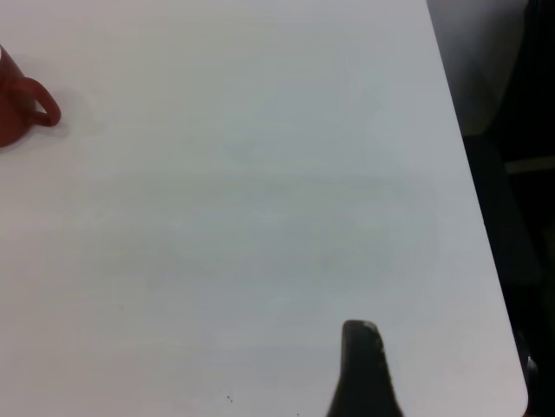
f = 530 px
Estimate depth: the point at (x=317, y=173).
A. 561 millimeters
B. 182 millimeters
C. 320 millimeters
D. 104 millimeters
A.
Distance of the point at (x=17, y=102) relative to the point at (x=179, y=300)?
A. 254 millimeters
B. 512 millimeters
A.
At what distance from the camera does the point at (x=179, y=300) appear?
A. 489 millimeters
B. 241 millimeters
A.
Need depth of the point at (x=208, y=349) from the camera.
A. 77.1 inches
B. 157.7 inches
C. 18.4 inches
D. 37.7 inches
C.
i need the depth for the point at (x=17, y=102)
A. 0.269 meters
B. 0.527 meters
B.
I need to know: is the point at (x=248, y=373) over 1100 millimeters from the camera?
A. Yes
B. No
B.
